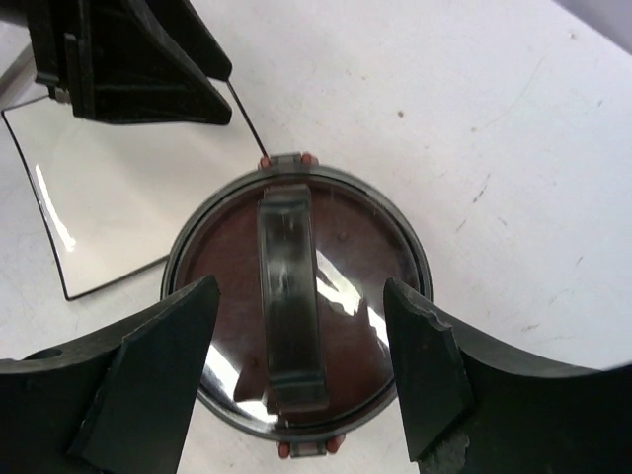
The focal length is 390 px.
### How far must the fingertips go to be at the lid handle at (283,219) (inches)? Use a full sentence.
Measured from the fingertips, the lid handle is 1.1 in away.

